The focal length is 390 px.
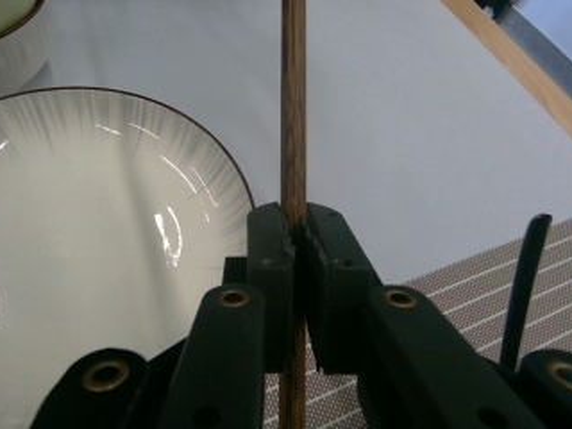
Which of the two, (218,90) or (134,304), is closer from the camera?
(134,304)

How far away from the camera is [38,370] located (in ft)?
0.540

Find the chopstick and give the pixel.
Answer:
(292, 108)

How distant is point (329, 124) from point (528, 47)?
70.07 inches

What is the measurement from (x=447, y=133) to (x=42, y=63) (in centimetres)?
30.0

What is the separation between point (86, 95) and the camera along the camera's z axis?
0.214 metres

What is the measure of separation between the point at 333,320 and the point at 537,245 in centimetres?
8.4

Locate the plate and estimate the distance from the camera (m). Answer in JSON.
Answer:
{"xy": [43, 269], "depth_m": 0.189}

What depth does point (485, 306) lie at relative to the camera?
25.0cm

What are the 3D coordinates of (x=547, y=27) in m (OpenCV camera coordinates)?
(1.026, -0.735, 1.592)

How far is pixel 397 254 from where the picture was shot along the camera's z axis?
0.255 metres

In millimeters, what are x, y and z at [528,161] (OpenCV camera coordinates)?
(196, -43, 328)

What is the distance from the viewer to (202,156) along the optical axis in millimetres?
220

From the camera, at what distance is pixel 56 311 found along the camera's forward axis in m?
0.181

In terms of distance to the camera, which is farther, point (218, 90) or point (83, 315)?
point (218, 90)

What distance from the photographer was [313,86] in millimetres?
317

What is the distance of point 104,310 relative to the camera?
0.187m

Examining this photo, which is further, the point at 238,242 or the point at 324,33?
the point at 324,33

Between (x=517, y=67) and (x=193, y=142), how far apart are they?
0.370 metres
